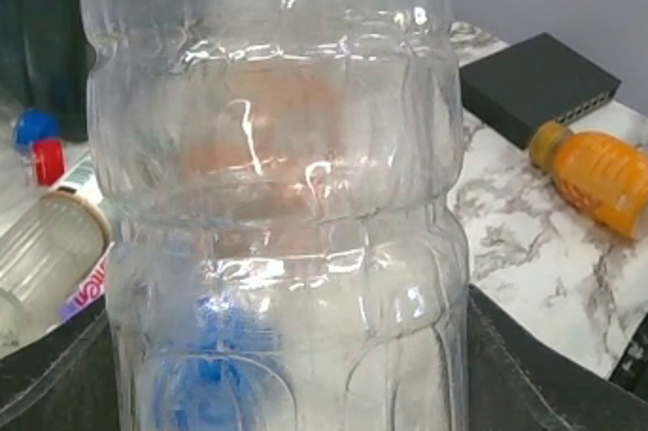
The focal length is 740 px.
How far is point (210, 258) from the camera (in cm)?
10.0
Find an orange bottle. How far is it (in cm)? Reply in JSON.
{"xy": [624, 188], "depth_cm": 57.7}
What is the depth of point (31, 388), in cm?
9.1
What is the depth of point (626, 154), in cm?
59.3
